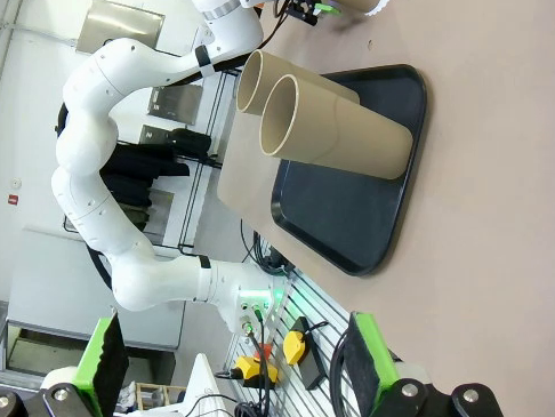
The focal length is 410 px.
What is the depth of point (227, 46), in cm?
70.3
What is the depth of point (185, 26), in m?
4.090
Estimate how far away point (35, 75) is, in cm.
394.0
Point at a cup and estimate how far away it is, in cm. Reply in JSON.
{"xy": [312, 126], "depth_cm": 38.3}
